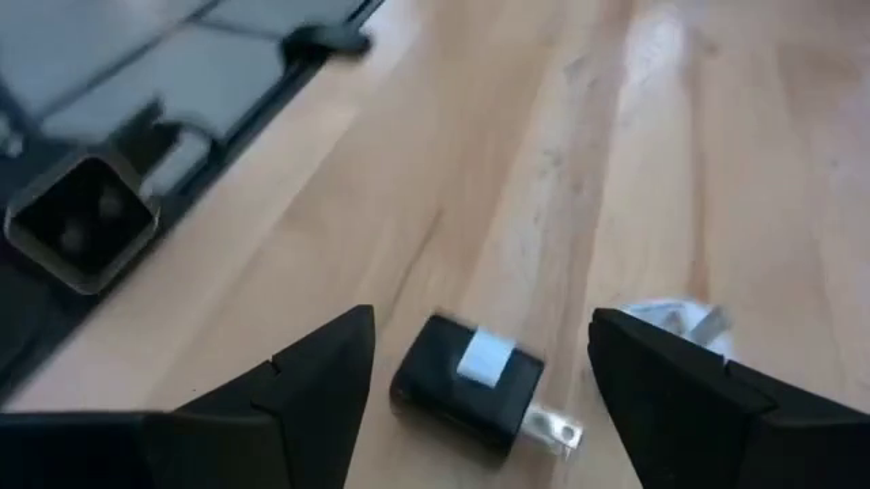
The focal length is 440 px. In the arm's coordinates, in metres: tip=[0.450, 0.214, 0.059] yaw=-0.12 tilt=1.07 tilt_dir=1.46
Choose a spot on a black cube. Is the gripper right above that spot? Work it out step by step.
Black cube: pixel (468, 383)
Spot straight below the gripper: (474, 367)
Error right in the picture ~ -0.001 m
Error up in the picture ~ -0.005 m
Picture right, in the arm's axes = (cos(yaw), sin(yaw)) = (cos(-0.12), sin(-0.12)) = (0.993, -0.120)
Picture up, in the arm's axes = (-sin(yaw), cos(yaw)) = (0.120, 0.993)
Move = error right * picture right + error up * picture up = -0.001 * (0.993, -0.120) + (-0.005) * (0.120, 0.993) = (-0.002, -0.005) m
Target = tip + move = (0.450, 0.214) + (-0.002, -0.005) = (0.448, 0.209) m
Length of the move = sqrt((-0.002)**2 + (-0.005)**2) = 0.005 m
Lined up (within 0.02 m)? 0.005 < 0.02, so yes
